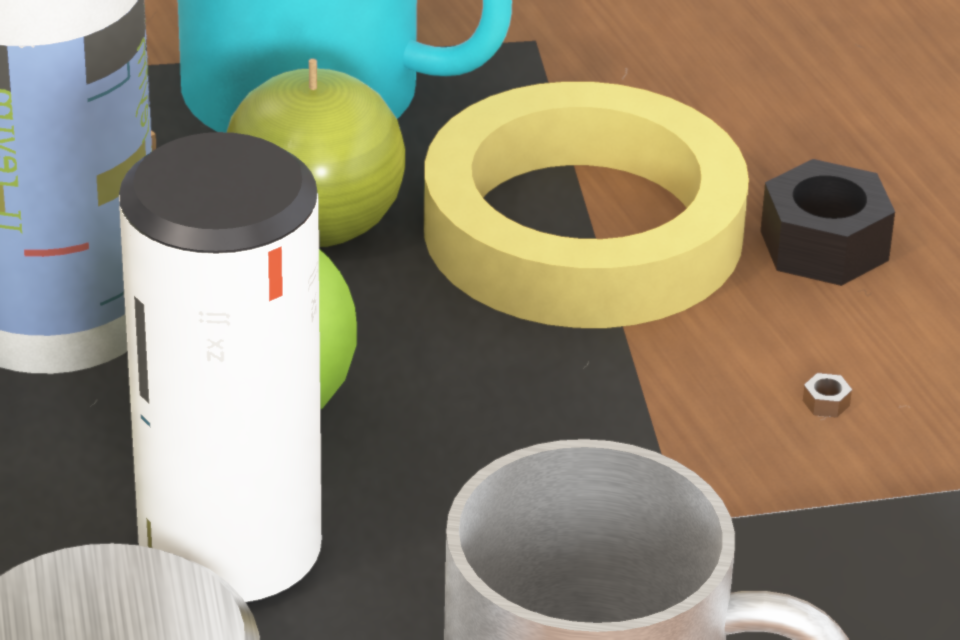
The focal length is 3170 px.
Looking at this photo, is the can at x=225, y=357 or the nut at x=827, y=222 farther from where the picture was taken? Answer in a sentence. In this photo, of the can at x=225, y=357 and the nut at x=827, y=222, the more distant one is the nut.
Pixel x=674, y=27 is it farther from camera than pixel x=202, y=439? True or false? true
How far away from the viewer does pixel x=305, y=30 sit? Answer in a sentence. The picture puts pixel x=305, y=30 at a depth of 106.4 cm.
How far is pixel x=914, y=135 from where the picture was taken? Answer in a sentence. From the viewpoint of this photo, pixel x=914, y=135 is 111.0 cm away.
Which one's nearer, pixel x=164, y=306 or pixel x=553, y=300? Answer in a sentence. Comparing how far pixel x=164, y=306 and pixel x=553, y=300 are from the camera, the nearer is pixel x=164, y=306.
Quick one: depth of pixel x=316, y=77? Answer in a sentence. The camera depth at pixel x=316, y=77 is 102.2 cm.
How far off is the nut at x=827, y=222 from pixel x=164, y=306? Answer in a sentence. The estimated distance from the nut at x=827, y=222 to pixel x=164, y=306 is 27.4 cm.
